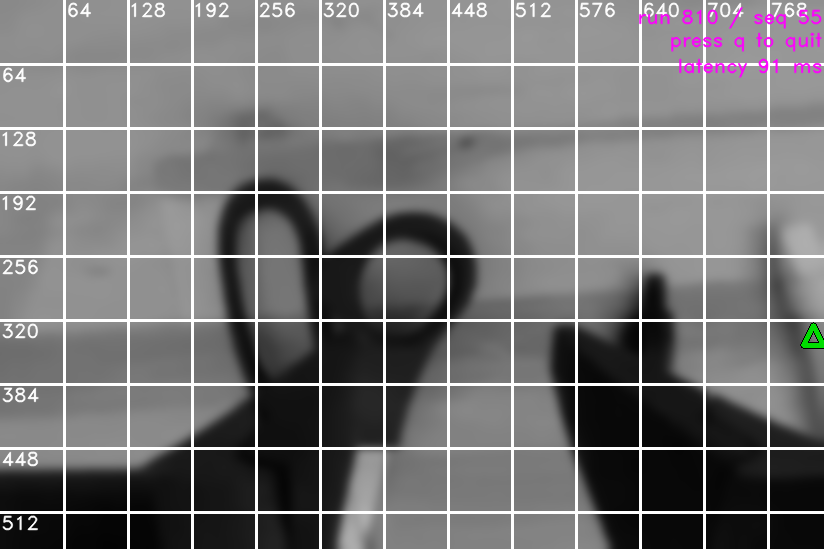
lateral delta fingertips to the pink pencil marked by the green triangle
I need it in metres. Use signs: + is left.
-0.108
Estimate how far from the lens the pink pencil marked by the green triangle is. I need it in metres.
0.159
